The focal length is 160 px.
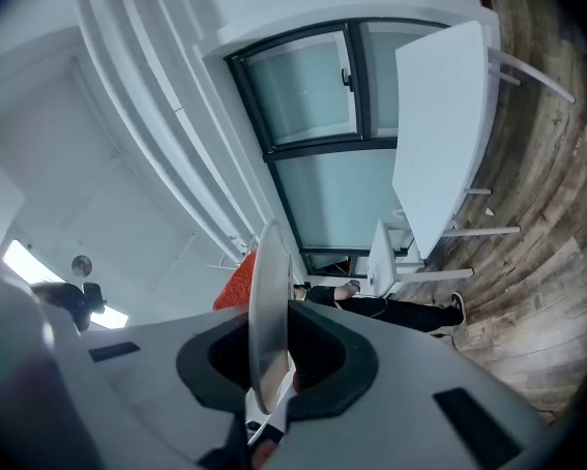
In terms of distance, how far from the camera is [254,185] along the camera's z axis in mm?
1304

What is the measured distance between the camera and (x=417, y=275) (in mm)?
980

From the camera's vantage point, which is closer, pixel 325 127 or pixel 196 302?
pixel 325 127

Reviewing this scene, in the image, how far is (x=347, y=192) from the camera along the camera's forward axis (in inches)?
62.13

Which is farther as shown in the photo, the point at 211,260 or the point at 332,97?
the point at 211,260

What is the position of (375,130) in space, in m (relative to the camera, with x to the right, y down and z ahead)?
(0.661, -0.809, 1.023)

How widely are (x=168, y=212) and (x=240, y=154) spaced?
1.296 m

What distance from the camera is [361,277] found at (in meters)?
3.046

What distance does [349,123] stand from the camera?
1029mm

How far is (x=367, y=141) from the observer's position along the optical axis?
40.87 inches

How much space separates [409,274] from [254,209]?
1508mm

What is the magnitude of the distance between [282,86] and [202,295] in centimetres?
275.4

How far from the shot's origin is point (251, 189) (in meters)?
1.355

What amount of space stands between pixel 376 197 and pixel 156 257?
259.1cm

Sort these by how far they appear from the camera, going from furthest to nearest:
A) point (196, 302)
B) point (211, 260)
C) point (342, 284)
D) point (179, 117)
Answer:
1. point (342, 284)
2. point (211, 260)
3. point (196, 302)
4. point (179, 117)

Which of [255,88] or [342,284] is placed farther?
[342,284]

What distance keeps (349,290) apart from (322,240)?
4.317 feet

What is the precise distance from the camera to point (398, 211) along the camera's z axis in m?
1.596

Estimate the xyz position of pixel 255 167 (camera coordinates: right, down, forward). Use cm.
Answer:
(-31.5, -56.7, 120.5)

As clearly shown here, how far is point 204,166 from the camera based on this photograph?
3.063 feet

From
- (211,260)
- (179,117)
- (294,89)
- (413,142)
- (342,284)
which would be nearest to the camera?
(413,142)

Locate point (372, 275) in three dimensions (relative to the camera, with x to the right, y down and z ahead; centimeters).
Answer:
(84.2, 43.9, 157.3)

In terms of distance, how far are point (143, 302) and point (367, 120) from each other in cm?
280.7
